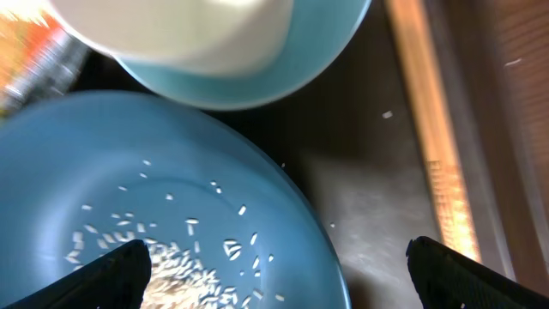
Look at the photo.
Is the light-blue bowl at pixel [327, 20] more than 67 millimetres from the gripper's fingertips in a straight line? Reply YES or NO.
YES.
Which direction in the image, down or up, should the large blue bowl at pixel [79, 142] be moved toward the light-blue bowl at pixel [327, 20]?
Up.
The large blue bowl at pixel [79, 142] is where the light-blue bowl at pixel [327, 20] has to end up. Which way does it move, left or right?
Left.
